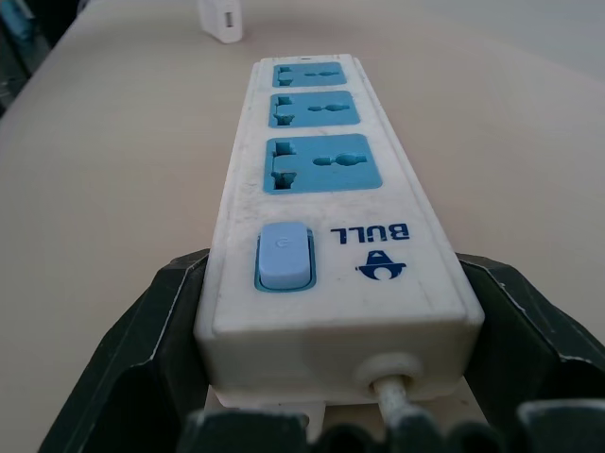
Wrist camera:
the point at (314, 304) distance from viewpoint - 7 cm.
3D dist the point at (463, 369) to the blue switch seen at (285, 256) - 4 cm.
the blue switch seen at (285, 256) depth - 8 cm.
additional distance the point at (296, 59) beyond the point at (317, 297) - 11 cm.
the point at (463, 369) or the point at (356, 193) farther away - The point at (356, 193).
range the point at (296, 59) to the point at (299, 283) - 15 cm.
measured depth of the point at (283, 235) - 8 cm.
